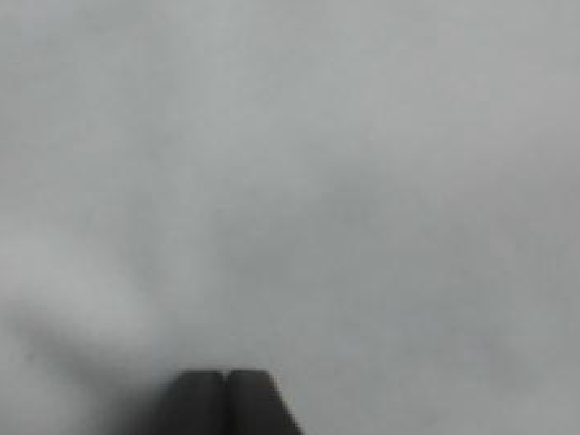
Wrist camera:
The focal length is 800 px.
Input: What distance is the cloth at [362, 160] from the camera at? Report lengths in millimeters.
Output: 148 mm.
Input: In the actual world, point [450, 188] is how far from the cloth at [362, 160]? Report lengths in millimeters.
Output: 20 mm.
Input: i need the depth for point [450, 188]
Report lengths in millimeters.
Output: 156 mm.
Input: How far away from the viewer does point [98, 118] sit? Report lengths in millimeters.
Output: 125 mm.
Input: What distance is point [541, 323] from the camera at? Report lengths in millimeters.
Output: 162 mm.
Input: Where along the depth axis is point [569, 54], counting from the camera? Report lengths in millimeters.
Output: 176 mm.
Input: How far is point [178, 157] from where the picture was taken? Report lengths in millimeters.
Output: 131 mm.
Input: camera distance: point [427, 116] less than point [111, 375]?
Output: Nope.
